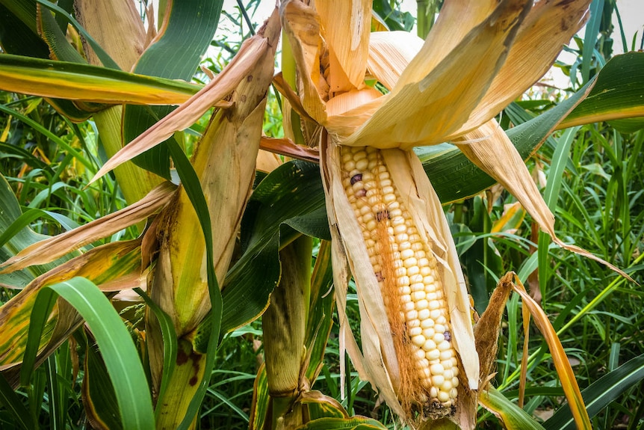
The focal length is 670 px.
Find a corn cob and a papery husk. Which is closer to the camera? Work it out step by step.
Corn cob: at (403, 286), depth ≈ 40.6 cm
Papery husk: at (516, 179), depth ≈ 44.8 cm
Compare the depths: 40.6 < 44.8
Closer to the camera: corn cob
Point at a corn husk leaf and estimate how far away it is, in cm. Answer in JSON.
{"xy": [196, 103], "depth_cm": 39.0}
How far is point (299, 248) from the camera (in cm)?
52.1
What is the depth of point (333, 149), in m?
0.43
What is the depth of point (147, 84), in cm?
39.9
